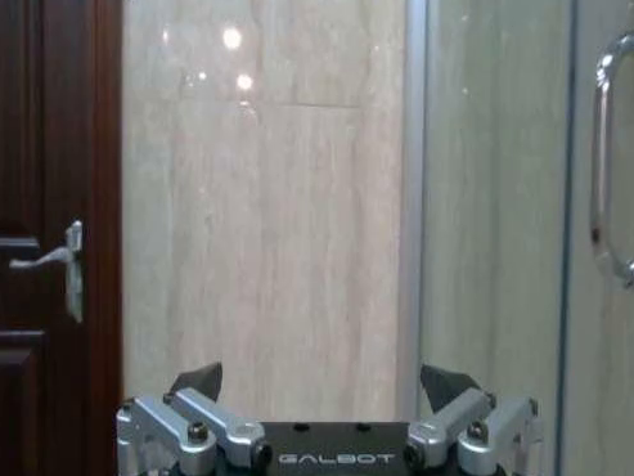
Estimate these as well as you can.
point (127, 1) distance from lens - 0.704 m
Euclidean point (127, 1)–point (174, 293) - 0.391 m
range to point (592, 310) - 0.382 m
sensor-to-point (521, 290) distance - 0.476 m
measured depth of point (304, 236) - 0.756 m
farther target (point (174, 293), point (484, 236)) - point (174, 293)
